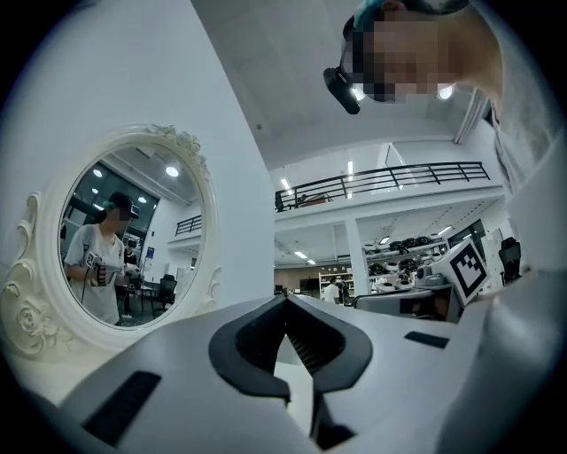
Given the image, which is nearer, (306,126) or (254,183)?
(254,183)

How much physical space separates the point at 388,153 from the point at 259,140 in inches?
175.64

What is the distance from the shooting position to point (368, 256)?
7.638 ft

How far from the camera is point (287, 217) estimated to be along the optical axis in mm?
3160

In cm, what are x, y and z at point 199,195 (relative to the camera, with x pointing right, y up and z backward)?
(-33.6, 13.8, -47.6)

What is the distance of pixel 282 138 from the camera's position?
3923 mm

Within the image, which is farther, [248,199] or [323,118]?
[323,118]

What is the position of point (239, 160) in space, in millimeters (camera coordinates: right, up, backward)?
(-273, 434, -752)

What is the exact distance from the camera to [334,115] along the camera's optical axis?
313.5 cm

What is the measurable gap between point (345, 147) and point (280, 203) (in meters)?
2.722

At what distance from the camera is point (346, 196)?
3.007 m

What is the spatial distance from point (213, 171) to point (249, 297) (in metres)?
0.650

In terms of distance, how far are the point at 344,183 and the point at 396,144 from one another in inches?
103.38

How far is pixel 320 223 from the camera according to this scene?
2.881m

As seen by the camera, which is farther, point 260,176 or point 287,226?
point 287,226

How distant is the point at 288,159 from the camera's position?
4286mm

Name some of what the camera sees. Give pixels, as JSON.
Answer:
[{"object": "oval mirror", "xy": [124, 238]}]

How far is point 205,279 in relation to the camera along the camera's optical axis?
42.5 centimetres
